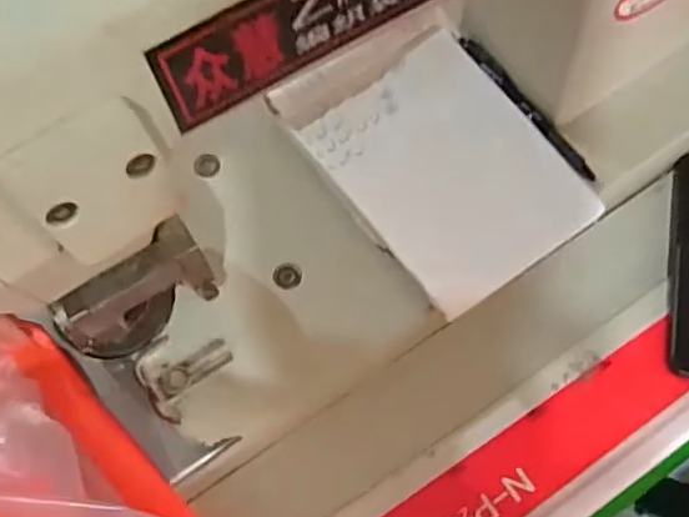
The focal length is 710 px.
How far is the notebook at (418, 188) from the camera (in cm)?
45.9
